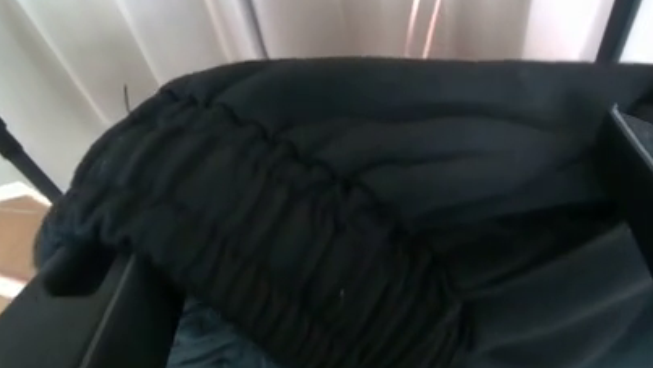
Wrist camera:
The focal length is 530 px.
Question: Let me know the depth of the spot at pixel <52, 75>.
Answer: About 1021 millimeters

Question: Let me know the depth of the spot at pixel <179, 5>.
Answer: About 838 millimeters

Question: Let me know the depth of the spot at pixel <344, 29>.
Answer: About 825 millimeters

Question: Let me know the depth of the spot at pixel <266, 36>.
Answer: About 862 millimeters

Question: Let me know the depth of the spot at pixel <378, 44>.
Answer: About 831 millimeters

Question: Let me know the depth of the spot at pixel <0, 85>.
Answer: About 1082 millimeters

